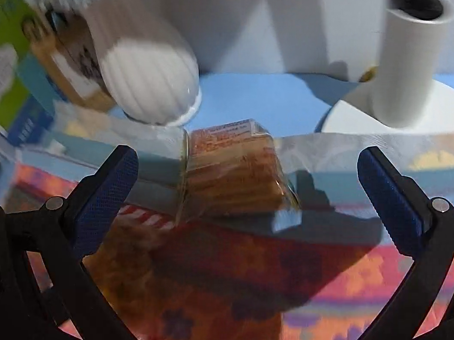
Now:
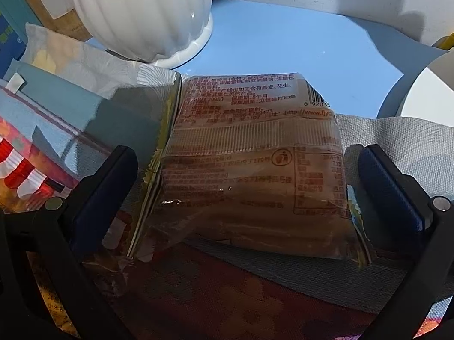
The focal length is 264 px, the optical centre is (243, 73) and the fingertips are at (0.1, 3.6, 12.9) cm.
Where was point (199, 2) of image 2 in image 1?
[191, 83]
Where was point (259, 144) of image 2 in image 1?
[232, 156]
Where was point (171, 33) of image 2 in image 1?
[177, 104]
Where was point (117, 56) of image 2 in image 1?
[140, 122]
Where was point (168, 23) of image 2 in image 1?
[175, 98]
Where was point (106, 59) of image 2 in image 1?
[130, 125]
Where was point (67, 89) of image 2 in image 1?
[104, 148]
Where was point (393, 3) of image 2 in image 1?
[321, 58]
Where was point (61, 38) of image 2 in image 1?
[91, 113]
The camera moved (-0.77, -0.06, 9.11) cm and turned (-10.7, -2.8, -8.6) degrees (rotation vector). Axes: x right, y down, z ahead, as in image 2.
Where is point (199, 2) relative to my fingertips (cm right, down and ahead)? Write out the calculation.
Match in image 1: (191, 83)
Lens distortion: too large to triangulate
Depth ~ 14.9 cm
Right of the camera = (x - centre x) * depth / focal length = (199 - 243) * 14.9 / 264 = -2.5 cm
Down from the camera = (y - centre y) * depth / focal length = (2 - 73) * 14.9 / 264 = -4.0 cm
Offset = (right, down, depth) - fingertips = (-2.5, -4.0, 14.9) - (0.1, 3.6, 12.9) = (-2.6, -7.6, 2.0) cm
If I closed now, would that point be between the fingertips? no
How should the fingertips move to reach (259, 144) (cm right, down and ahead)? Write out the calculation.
Match in image 1: (232, 156)
Lens distortion: too large to triangulate
Depth ~ 8.1 cm
Right of the camera = (x - centre x) * depth / focal length = (259 - 243) * 8.1 / 264 = 0.5 cm
Down from the camera = (y - centre y) * depth / focal length = (144 - 73) * 8.1 / 264 = 2.2 cm
Offset = (right, down, depth) - fingertips = (0.5, 2.2, 8.1) - (0.1, 3.6, 12.9) = (0.4, -1.4, -4.8) cm
If I closed now, would that point be between the fingertips? no
